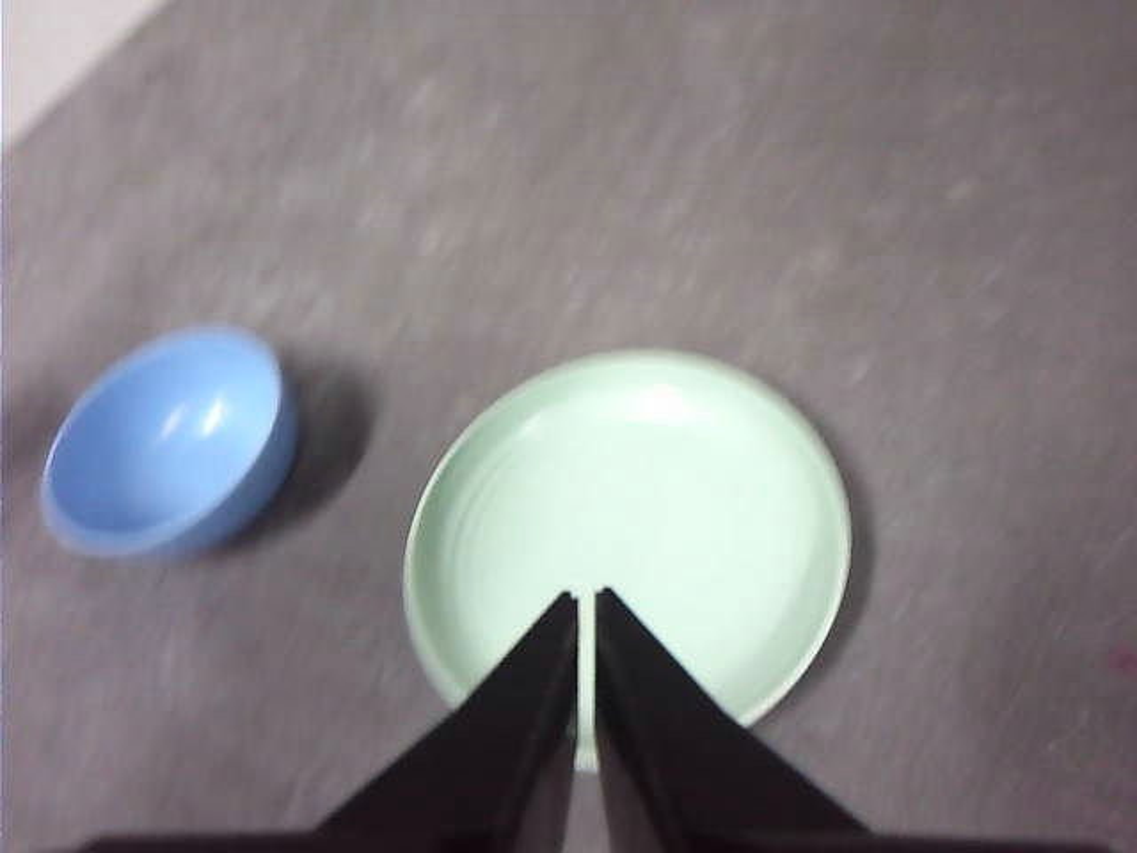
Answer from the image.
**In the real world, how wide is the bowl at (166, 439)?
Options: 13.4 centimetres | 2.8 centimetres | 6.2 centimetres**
13.4 centimetres

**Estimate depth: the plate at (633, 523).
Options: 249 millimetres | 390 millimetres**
390 millimetres

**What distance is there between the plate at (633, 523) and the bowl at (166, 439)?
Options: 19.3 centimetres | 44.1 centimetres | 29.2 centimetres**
29.2 centimetres

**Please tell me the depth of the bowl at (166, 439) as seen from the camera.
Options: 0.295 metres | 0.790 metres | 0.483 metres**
0.483 metres

